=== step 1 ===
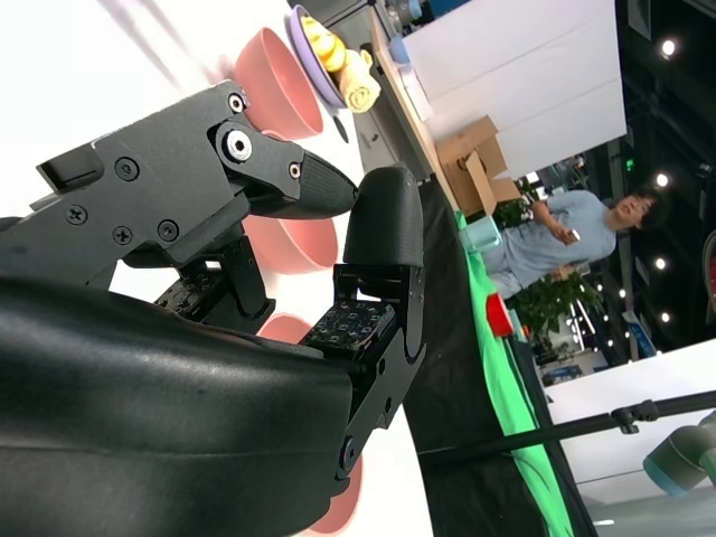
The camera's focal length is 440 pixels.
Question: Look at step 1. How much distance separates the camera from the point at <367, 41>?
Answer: The point at <367, 41> sits about 1.93 meters away.

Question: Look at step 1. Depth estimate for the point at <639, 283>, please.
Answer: 4.42 meters or so.

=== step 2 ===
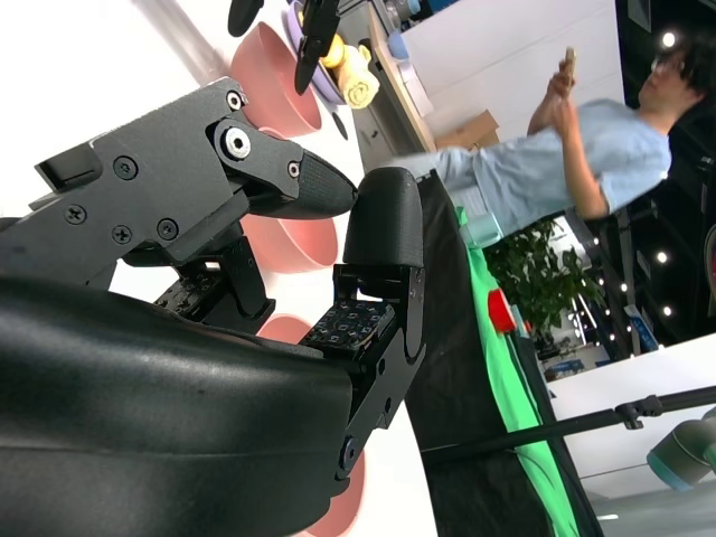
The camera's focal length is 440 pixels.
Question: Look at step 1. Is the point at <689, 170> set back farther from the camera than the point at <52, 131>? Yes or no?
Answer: yes

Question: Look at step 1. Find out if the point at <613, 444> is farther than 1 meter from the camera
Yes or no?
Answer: yes

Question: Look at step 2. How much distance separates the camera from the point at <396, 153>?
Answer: It's about 2.00 meters away.

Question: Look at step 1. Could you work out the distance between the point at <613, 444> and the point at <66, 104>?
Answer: About 2.30 meters apart.

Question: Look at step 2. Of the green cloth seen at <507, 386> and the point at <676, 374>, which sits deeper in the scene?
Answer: The point at <676, 374> is further.

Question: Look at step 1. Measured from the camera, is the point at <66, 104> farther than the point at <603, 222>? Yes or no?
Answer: no

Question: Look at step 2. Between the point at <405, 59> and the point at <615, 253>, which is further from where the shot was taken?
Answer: The farther one is the point at <615, 253>.

